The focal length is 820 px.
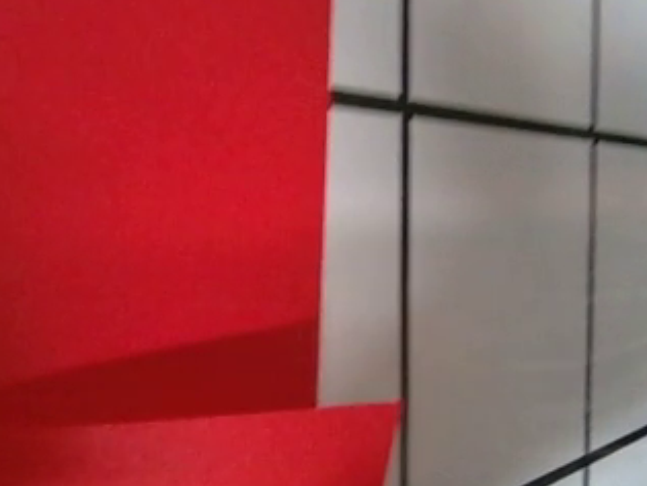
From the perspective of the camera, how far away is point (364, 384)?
175mm

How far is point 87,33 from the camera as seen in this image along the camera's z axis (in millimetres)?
120

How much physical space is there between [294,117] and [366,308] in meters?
0.04

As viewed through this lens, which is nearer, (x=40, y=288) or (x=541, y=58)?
(x=40, y=288)

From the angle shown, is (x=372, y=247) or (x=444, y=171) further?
(x=444, y=171)

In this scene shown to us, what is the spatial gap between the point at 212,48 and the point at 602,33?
0.544ft

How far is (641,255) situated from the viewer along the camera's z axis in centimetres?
29.6

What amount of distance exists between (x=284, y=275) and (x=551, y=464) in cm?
13.1

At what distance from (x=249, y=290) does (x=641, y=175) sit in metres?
0.19

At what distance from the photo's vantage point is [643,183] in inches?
11.65

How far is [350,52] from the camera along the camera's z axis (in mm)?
169

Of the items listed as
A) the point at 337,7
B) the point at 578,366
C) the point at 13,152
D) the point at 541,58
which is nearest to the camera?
the point at 13,152

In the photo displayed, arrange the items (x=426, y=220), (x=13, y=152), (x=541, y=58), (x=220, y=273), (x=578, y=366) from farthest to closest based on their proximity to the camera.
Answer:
(x=578, y=366) → (x=541, y=58) → (x=426, y=220) → (x=220, y=273) → (x=13, y=152)

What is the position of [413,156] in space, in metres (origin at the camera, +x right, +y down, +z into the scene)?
(0.019, -0.019, 0.188)

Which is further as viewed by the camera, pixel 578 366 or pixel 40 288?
pixel 578 366

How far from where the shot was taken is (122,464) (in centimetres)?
12.5

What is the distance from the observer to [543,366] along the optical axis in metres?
0.24

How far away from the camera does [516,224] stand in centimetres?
22.6

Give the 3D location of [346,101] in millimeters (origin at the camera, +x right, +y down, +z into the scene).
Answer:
(4, -28, 168)

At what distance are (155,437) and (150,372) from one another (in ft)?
0.04

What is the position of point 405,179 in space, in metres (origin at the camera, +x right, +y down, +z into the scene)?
(0.017, -0.014, 0.185)

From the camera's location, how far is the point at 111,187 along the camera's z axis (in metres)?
0.12

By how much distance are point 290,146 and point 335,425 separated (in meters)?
0.06
